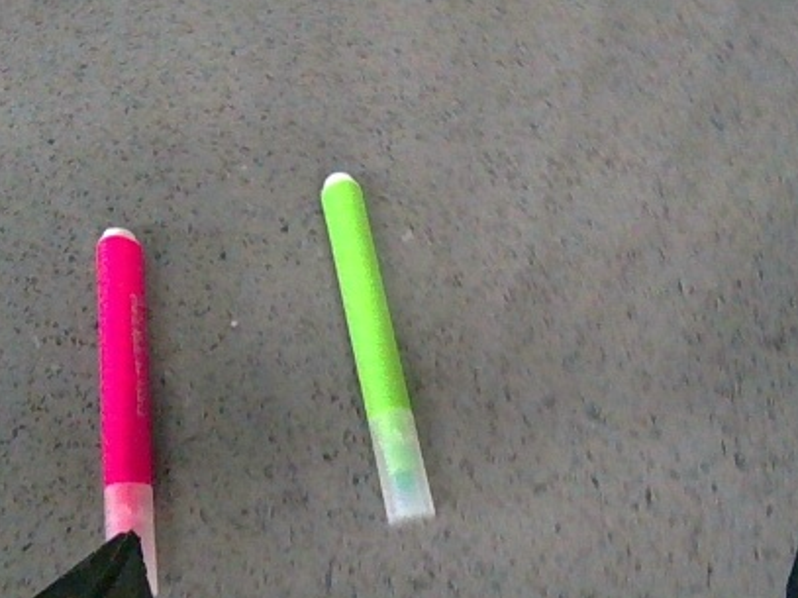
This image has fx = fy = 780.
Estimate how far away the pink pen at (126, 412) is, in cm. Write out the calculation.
True size ≈ 1.6 cm
Edge pixels: (101, 413), (152, 412)
Size in pixels = √((152 − 101)² + (413 − 412)²) = 51 px
Depth = focal length × true size ÷ size in pixels = 780 × 1.6 ÷ 51 = 24.5 cm
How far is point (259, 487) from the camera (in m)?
0.257
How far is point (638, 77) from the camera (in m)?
0.325
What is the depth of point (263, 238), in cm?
29.4
